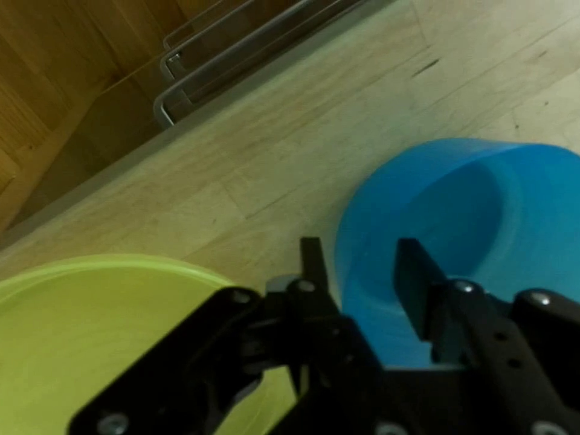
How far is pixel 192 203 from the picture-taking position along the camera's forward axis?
7.30 inches

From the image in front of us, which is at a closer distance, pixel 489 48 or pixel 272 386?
pixel 489 48

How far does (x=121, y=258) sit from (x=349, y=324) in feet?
0.353

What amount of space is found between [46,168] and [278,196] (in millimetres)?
345

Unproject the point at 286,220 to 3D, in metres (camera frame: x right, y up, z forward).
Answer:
(-0.002, -0.002, 0.201)

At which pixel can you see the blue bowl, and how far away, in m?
[551, 223], 0.207 m

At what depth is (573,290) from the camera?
0.669 ft

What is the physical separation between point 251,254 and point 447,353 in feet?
0.347

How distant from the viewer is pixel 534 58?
19.5cm

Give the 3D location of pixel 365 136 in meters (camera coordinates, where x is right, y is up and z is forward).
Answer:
(0.032, 0.035, 0.192)

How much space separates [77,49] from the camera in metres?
0.934

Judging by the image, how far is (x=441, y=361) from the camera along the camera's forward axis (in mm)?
125

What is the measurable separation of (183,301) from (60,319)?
0.054m

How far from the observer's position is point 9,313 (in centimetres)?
18.7

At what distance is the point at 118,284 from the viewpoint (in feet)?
0.634

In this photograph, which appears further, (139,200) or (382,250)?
(382,250)

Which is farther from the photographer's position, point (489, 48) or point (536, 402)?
point (489, 48)

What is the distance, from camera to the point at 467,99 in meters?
0.196
